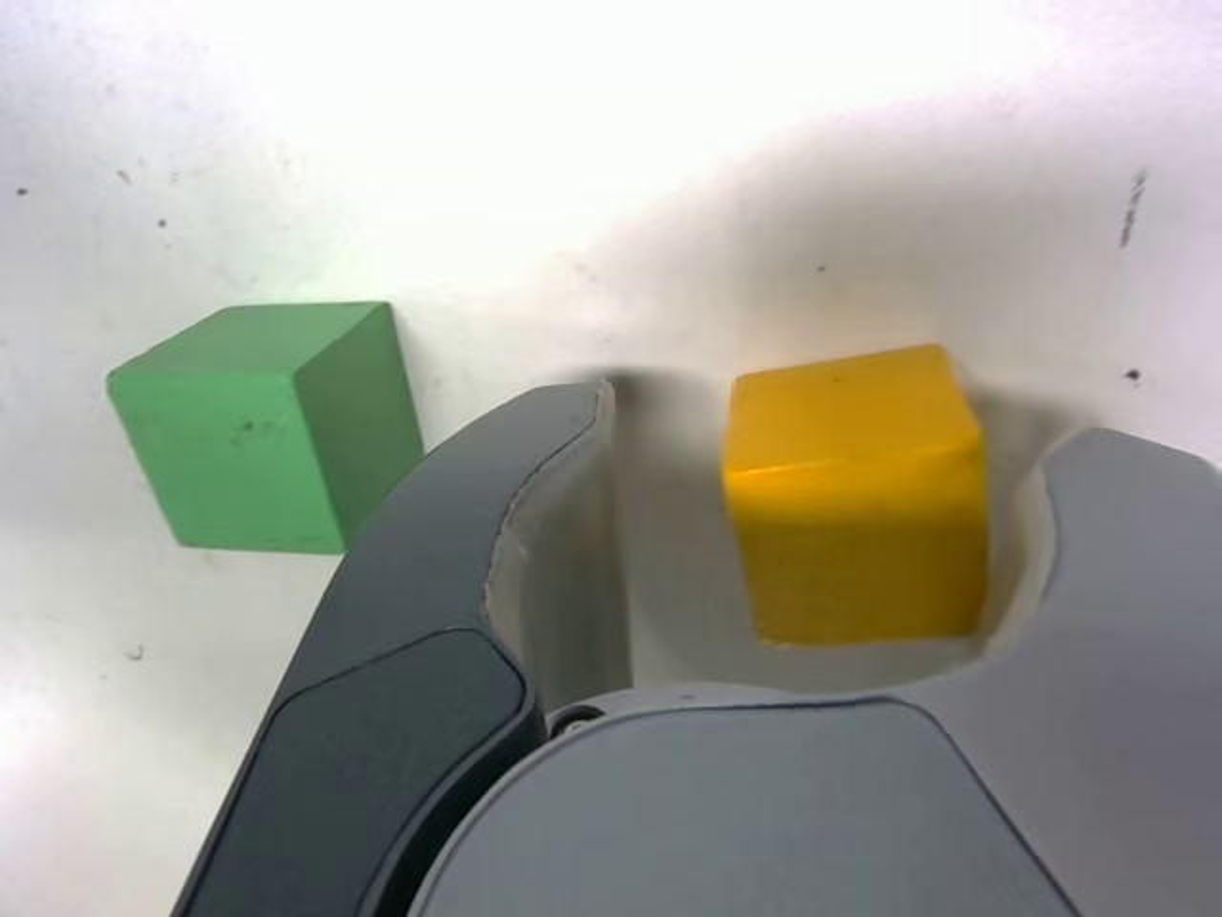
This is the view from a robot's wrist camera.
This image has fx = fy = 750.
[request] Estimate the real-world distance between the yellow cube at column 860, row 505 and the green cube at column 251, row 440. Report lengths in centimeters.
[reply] 10.8 centimeters
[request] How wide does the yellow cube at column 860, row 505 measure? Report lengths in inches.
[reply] 1.6 inches
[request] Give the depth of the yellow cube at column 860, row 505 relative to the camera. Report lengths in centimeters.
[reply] 11.9 centimeters
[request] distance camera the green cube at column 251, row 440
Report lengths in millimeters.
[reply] 137 millimeters
